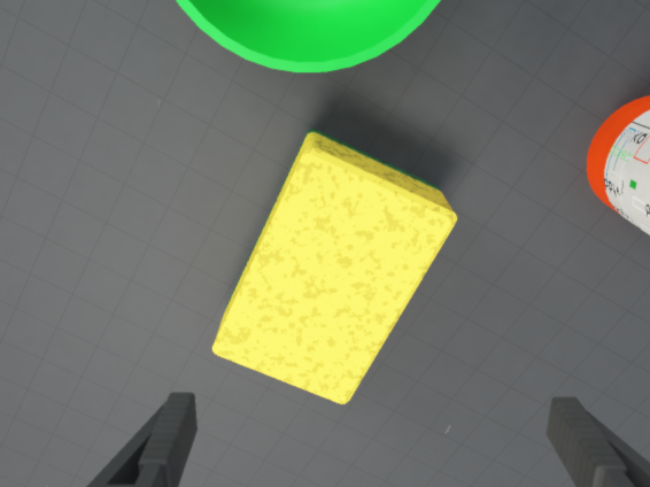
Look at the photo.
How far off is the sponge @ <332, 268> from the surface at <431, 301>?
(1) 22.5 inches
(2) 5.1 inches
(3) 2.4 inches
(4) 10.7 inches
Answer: 3
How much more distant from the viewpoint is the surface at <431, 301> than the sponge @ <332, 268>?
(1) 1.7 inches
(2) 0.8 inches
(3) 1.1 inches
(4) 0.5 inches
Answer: 1
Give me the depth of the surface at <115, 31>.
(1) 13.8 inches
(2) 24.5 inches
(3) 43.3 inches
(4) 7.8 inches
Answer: 4
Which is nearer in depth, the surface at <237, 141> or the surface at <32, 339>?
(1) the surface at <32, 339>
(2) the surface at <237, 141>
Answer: 2
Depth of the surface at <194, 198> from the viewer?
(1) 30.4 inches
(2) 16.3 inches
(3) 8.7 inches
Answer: 3
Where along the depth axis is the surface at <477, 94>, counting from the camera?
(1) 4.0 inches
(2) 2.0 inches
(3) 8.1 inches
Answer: 3
